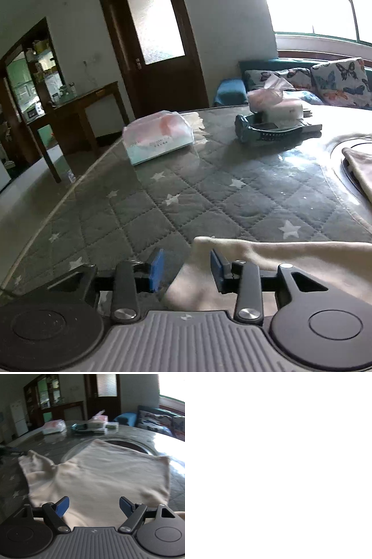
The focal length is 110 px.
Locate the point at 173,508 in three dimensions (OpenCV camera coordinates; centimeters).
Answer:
(16.3, 8.2, 15.3)

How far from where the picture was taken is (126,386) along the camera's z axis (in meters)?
1.659

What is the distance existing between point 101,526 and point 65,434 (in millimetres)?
484

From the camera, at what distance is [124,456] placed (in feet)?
1.025

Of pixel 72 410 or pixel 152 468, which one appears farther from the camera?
pixel 72 410

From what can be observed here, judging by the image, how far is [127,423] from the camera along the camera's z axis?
4.252 feet

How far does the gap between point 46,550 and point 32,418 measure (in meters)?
5.089

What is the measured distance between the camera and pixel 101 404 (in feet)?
8.007

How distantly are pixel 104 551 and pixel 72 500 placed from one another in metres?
0.167

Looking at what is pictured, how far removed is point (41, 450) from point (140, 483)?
0.387 meters

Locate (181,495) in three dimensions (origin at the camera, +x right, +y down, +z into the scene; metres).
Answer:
(0.205, 0.063, 0.172)

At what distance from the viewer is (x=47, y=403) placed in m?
3.386

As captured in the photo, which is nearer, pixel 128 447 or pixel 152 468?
pixel 152 468

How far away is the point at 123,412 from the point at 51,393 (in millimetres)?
2665

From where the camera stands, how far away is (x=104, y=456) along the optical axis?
32.3 centimetres

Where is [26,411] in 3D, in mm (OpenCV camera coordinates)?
(-2980, -2552, 3640)

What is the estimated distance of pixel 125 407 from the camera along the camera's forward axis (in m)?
1.953

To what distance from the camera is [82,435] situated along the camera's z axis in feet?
1.572

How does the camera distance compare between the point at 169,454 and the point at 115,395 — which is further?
the point at 115,395

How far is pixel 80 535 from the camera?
0.048 m

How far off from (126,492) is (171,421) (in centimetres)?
195.9

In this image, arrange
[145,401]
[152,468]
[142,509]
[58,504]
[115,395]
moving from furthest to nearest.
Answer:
1. [115,395]
2. [145,401]
3. [152,468]
4. [58,504]
5. [142,509]

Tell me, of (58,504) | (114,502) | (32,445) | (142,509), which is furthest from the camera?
(32,445)
